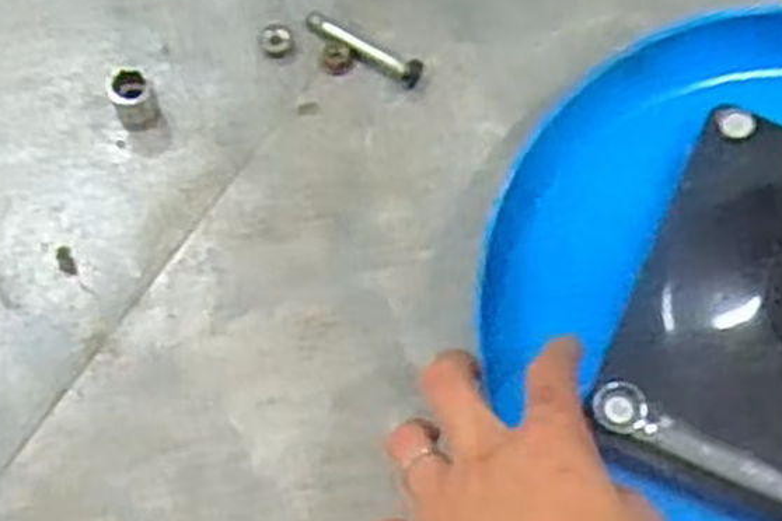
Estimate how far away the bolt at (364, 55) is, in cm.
50.5
